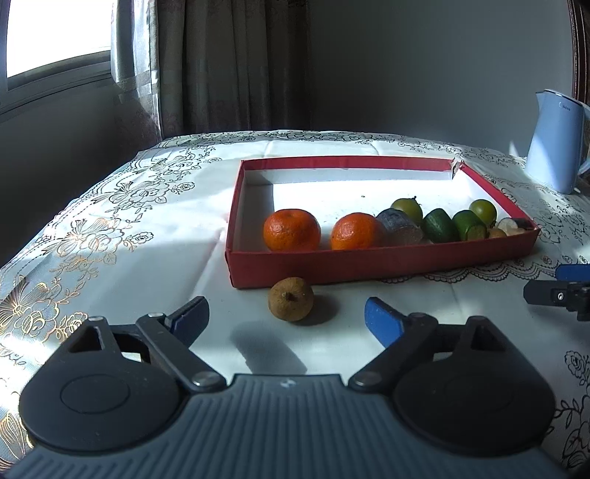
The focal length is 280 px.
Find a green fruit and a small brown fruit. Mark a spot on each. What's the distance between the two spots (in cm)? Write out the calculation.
Green fruit: pixel (439, 228), depth ~ 22.4 cm
Small brown fruit: pixel (291, 295), depth ~ 16.0 cm
Gap across the image ~ 14.2 cm
Depth gap = 22.4 - 16.0 = 6.4 cm
Total distance = sqrt(gap across the image**2 + depth gap**2) = sqrt(14.2**2 + 6.4**2) = 15.6 cm
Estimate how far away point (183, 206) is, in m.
0.305
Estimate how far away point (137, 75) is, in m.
0.556
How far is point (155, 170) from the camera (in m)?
0.422
